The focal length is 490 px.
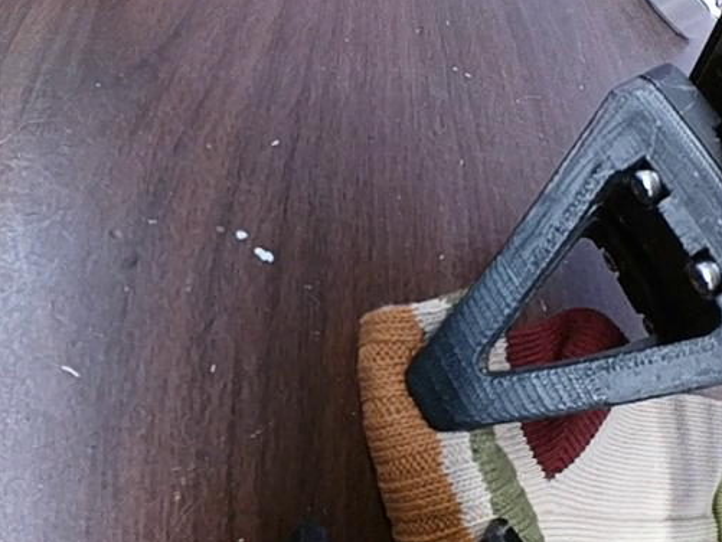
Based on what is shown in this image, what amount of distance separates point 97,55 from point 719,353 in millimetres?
160

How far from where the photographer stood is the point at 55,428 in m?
0.081

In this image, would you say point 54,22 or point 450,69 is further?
point 450,69

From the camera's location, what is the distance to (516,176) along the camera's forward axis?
0.535ft

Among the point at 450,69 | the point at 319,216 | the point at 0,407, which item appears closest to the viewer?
the point at 0,407

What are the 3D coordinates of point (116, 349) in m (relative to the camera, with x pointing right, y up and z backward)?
(-0.051, -0.016, -0.092)

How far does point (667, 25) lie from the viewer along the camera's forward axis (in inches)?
13.91

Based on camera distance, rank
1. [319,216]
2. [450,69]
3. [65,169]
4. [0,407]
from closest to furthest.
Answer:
[0,407], [65,169], [319,216], [450,69]

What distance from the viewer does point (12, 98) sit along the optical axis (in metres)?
0.097

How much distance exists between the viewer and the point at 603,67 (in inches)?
9.26

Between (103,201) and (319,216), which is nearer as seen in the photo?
(103,201)

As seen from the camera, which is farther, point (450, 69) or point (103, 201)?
point (450, 69)

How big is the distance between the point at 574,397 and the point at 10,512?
11.3 centimetres

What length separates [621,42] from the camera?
0.879 feet

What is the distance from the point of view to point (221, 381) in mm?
99

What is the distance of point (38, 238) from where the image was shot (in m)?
0.091

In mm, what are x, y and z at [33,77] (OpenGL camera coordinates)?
(-86, 50, -101)

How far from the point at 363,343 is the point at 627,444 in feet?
0.327

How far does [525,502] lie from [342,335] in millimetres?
60

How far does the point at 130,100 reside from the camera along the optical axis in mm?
111

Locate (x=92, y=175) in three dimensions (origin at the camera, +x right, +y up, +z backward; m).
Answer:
(-0.063, 0.022, -0.101)

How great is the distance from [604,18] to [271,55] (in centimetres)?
25.5

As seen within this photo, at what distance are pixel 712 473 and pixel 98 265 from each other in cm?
23.0
